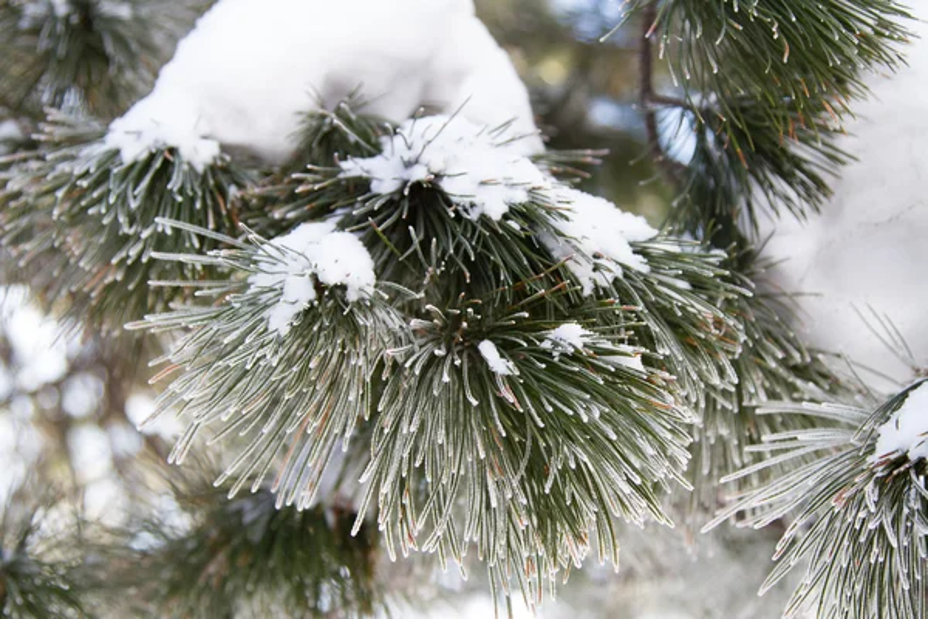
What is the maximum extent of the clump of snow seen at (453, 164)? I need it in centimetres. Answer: 10.3 cm
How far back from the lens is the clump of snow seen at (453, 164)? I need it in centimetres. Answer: 49.3 cm
